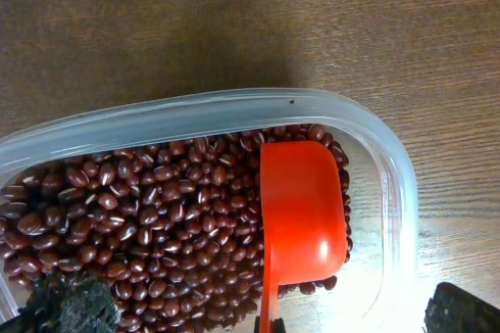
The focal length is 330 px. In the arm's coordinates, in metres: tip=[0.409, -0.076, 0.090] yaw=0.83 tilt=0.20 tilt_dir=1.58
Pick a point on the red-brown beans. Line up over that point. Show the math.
Red-brown beans: pixel (155, 237)
Spot straight below the gripper: (257, 220)
Offset right in the picture ≈ -0.042 m
Offset up in the picture ≈ -0.002 m
Picture right, in the arm's axes = (cos(yaw), sin(yaw)) = (cos(0.83), sin(0.83)) = (0.675, 0.738)
Picture up, in the arm's axes = (-sin(yaw), cos(yaw)) = (-0.738, 0.675)
Move = offset right × picture right + offset up × picture up = -0.042 × (0.675, 0.738) + (-0.002) × (-0.738, 0.675) = (-0.027, -0.032) m
New position = tip + move = (0.409, -0.076) + (-0.027, -0.032) = (0.382, -0.108) m
Length of the move = √((-0.027)² + (-0.032)²) = 0.042 m
Lined up before moving (within 0.02 m)? 0.042 ≥ 0.02, so no
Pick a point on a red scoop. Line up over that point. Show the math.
Red scoop: pixel (302, 217)
Spot straight below the gripper: (257, 220)
Offset right in the picture ≈ 0.015 m
Offset up in the picture ≈ 0.011 m
Picture right, in the arm's axes = (cos(yaw), sin(yaw)) = (cos(0.83), sin(0.83)) = (0.675, 0.738)
Picture up, in the arm's axes = (-sin(yaw), cos(yaw)) = (-0.738, 0.675)
Move = offset right × picture right + offset up × picture up = 0.015 × (0.675, 0.738) + 0.011 × (-0.738, 0.675) = (0.002, 0.018) m
New position = tip + move = (0.409, -0.076) + (0.002, 0.018) = (0.411, -0.058) m
Length of the move = √(0.002² + 0.018²) = 0.018 m
Lined up before moving (within 0.02 m)? 0.018 < 0.02, so yes
